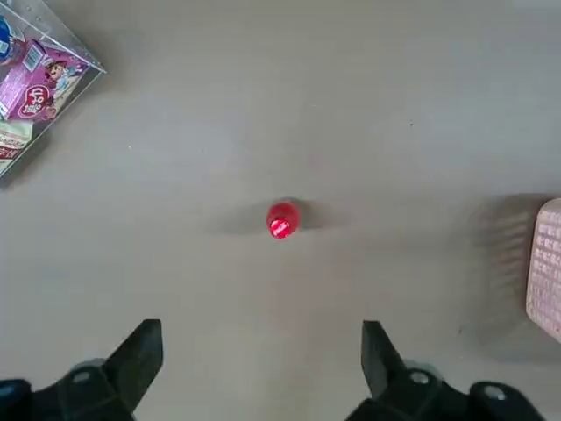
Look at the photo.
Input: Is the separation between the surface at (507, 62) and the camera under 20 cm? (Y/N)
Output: N
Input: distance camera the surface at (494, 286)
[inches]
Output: roughly 24.8 in
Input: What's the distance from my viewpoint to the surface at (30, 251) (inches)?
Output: roughly 26.0 in
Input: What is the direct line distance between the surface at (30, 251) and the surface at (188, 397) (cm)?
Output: roughly 42.8 cm
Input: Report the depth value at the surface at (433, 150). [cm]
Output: roughly 60.1 cm
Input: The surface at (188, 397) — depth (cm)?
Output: roughly 69.1 cm
